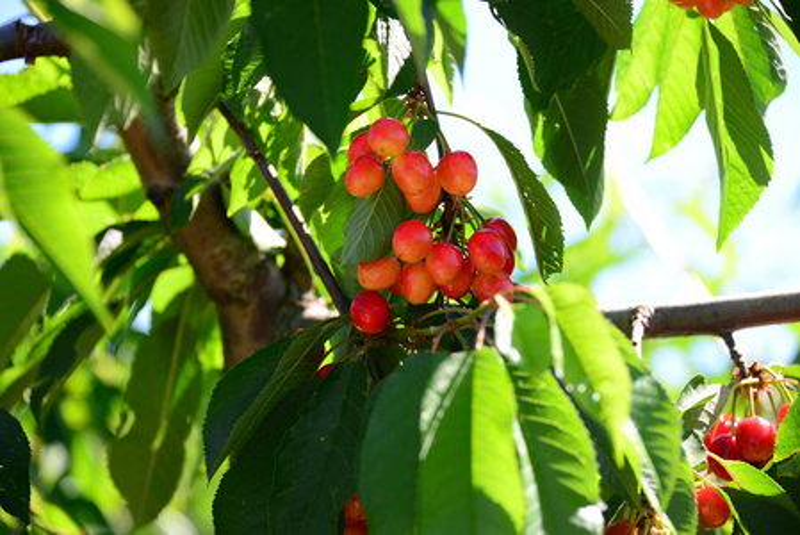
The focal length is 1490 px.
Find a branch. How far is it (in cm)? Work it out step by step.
Pixel: (289, 211)
Opposite edges: (223, 104), (346, 312)
Apparent size = sqrt((346 - 223)^2 + (312 - 104)^2) = 242 px
Actual size: about 12.7 cm
Depth = focal length * actual size / apparent size = 1490 * 12.7 / 242 = 78.2 cm
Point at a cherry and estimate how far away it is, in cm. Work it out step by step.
Pixel: (487, 252)
Opposite edges: (480, 230), (494, 273)
Apparent size = sqrt((494 - 480)^2 + (273 - 230)^2) = 45 px
Actual size: about 2.1 cm
Depth = focal length * actual size / apparent size = 1490 * 2.1 / 45 = 69.5 cm
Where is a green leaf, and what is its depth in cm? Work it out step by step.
Pixel: (734, 132)
Opposite edges: (715, 27), (740, 222)
Apparent size = sqrt((740 - 715)^2 + (222 - 27)^2) = 197 px
Actual size: about 10.9 cm
Depth = focal length * actual size / apparent size = 1490 * 10.9 / 197 = 82.4 cm
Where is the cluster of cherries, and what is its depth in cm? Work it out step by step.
Pixel: (416, 236)
Opposite edges: (380, 120), (451, 298)
Apparent size = sqrt((451 - 380)^2 + (298 - 120)^2) = 192 px
Actual size: about 8.9 cm
Depth = focal length * actual size / apparent size = 1490 * 8.9 / 192 = 69.1 cm
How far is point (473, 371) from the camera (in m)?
0.562
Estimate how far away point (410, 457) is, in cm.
55.0
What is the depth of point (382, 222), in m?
0.707
